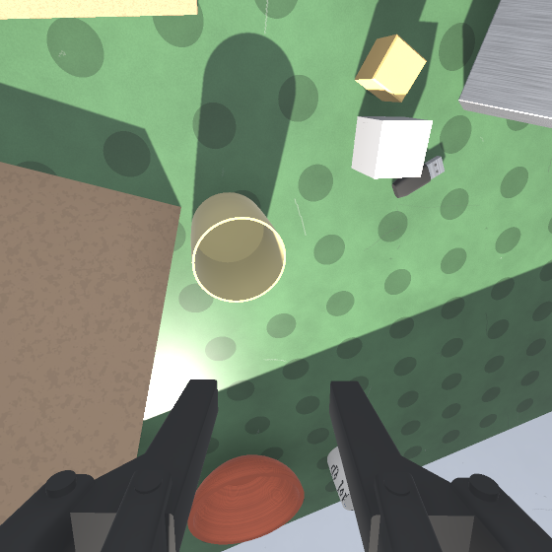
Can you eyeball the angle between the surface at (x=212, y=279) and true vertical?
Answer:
approximately 1 deg
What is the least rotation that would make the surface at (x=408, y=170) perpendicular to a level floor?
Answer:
approximately 90 deg
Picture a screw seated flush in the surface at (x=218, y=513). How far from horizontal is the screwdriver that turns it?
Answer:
approximately 39 deg
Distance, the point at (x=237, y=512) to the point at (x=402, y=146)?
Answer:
approximately 38.6 cm
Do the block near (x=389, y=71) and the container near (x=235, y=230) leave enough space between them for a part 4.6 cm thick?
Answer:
yes
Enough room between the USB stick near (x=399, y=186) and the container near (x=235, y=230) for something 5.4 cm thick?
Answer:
yes
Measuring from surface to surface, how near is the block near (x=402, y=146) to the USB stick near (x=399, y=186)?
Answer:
approximately 0.8 cm
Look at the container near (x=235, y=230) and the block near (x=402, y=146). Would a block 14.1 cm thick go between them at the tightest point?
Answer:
no
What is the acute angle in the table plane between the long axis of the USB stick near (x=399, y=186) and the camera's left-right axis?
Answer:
approximately 28 deg
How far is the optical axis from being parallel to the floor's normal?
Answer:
approximately 32 deg
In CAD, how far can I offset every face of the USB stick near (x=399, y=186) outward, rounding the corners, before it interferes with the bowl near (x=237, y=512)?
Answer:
approximately 25.9 cm
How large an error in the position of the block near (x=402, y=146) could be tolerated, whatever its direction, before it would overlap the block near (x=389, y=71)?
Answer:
approximately 0.9 cm
